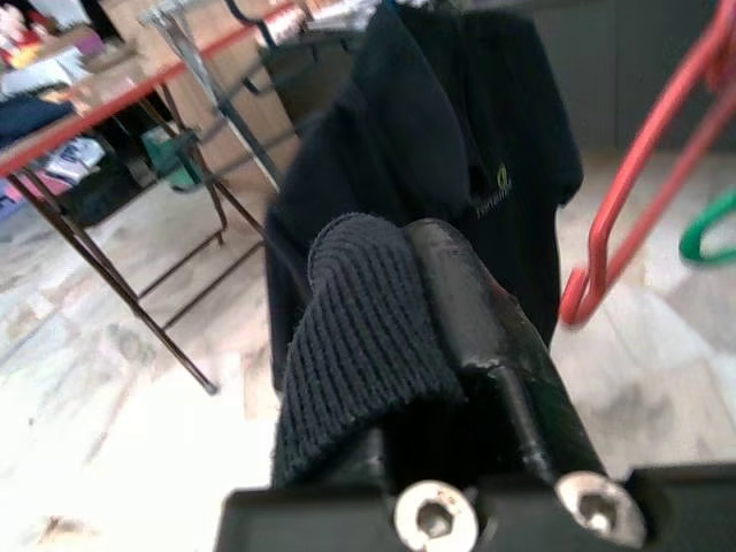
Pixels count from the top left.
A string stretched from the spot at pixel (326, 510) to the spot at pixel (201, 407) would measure 1.367 meters.
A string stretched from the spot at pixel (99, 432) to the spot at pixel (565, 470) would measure 1.587 meters.
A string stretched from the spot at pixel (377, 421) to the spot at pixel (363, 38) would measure 0.331 meters.
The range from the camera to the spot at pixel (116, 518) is 1.093 meters.
